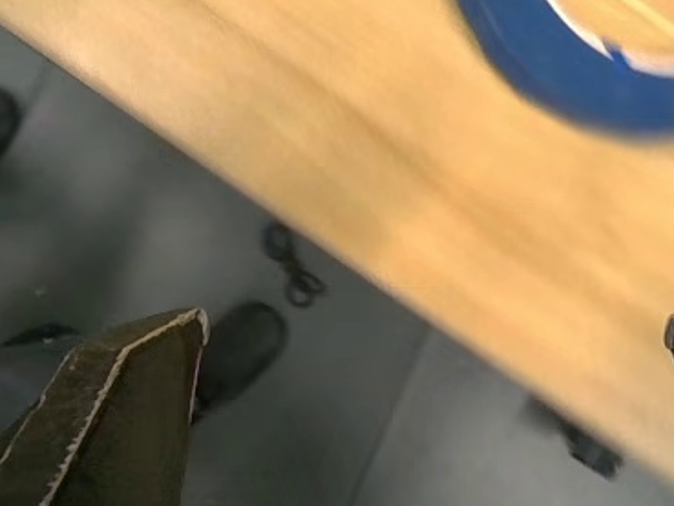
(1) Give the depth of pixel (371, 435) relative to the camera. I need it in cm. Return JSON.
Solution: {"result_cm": 77.6}
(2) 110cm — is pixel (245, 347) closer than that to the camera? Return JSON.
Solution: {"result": true}
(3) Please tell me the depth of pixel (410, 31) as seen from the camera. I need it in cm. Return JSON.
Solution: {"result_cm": 18.7}
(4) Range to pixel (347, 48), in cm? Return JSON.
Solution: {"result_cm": 18.6}
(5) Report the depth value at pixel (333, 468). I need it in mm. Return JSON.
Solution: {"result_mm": 774}
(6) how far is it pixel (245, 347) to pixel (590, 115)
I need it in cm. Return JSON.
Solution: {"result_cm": 60.5}
